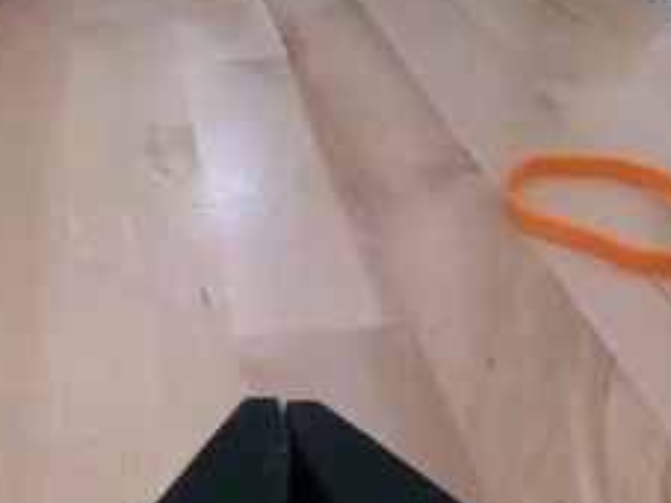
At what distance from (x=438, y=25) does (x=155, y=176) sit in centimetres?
18.5

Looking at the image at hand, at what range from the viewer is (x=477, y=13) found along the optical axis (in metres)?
0.46

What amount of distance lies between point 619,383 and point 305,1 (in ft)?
0.96

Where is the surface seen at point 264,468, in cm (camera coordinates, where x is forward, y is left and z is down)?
(8.5, 0.6, 1.9)

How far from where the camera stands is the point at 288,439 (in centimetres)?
9.3

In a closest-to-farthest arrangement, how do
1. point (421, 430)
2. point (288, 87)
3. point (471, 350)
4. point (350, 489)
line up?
point (350, 489) → point (421, 430) → point (471, 350) → point (288, 87)

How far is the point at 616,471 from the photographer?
21.4 cm

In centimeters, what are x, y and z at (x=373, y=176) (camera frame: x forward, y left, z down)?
(32.4, -1.2, -2.5)

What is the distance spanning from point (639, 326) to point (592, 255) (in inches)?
1.35

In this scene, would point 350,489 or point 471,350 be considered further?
point 471,350

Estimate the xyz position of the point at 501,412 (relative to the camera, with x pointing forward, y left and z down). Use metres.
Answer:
(0.228, -0.037, 0.037)

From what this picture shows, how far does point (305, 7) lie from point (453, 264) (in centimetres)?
22.8

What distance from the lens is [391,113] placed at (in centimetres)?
36.5

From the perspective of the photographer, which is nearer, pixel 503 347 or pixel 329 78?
pixel 503 347

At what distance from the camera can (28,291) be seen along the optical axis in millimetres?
258

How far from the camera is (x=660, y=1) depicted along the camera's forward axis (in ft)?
1.58

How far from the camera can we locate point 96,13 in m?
0.45

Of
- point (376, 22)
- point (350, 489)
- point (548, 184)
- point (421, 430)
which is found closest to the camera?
point (350, 489)

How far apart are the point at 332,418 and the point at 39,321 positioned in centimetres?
16.7

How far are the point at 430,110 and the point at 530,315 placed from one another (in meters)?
0.13

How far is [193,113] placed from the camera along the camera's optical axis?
36.1 cm

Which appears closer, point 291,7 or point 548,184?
point 548,184

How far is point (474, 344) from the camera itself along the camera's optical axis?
0.817 feet
